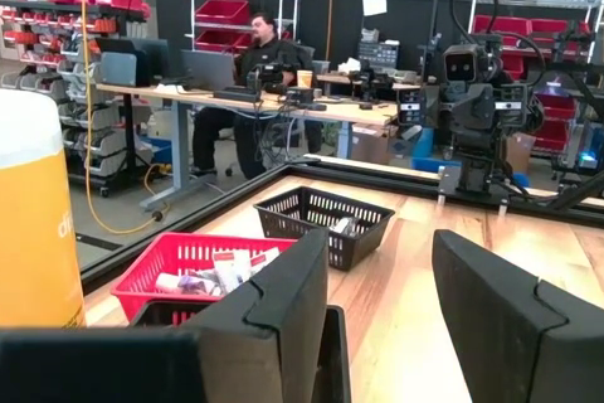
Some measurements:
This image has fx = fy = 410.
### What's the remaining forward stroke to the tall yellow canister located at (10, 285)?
3.1in ahead.

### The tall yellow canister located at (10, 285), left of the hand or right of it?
Left, that's it.

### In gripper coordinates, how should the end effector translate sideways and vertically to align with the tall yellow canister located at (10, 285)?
Shift 7.2in left and 2.6in down.

